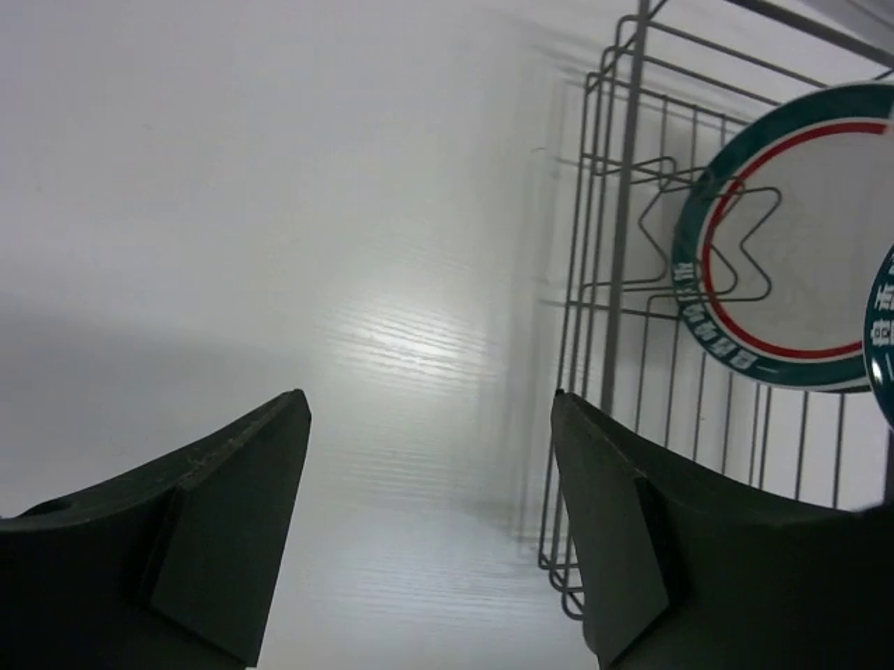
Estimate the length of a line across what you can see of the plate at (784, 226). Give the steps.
Real span ≈ 18.4 cm
Edge pixels: (761, 381), (804, 97)
Apparent span = sqrt((804 - 761)^2 + (381 - 97)^2) = 287 px
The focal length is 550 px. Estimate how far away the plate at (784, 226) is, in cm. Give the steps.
Depth = focal length * real span / apparent span = 550 * 18.4 / 287 = 35.3 cm
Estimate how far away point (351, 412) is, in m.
0.356
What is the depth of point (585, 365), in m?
0.414
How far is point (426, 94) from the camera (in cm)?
37.0
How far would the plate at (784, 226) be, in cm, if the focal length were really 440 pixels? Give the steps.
Depth = focal length * real span / apparent span = 440 * 18.4 / 287 = 28.2 cm
